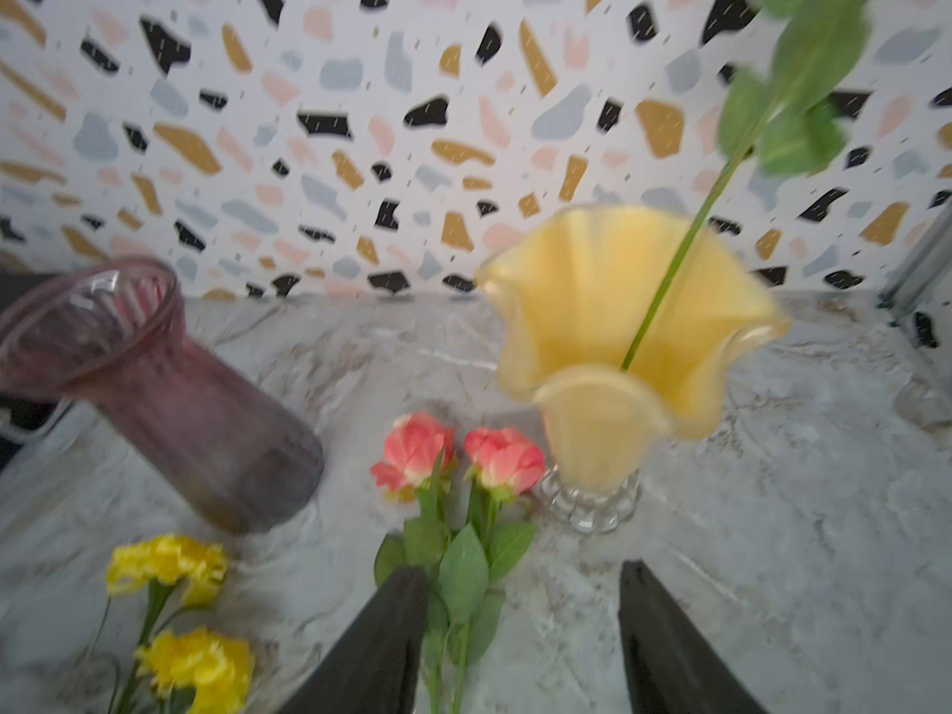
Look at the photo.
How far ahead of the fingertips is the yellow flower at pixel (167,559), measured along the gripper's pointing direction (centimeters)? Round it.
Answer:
14 cm
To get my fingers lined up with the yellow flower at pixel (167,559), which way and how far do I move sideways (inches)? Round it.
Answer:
11 in to the left
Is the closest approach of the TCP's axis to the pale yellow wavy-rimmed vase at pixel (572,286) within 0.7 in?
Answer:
no
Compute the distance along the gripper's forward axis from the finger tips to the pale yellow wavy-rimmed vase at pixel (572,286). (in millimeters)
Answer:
184 mm
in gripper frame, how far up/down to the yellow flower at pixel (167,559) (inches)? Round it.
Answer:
7 in down
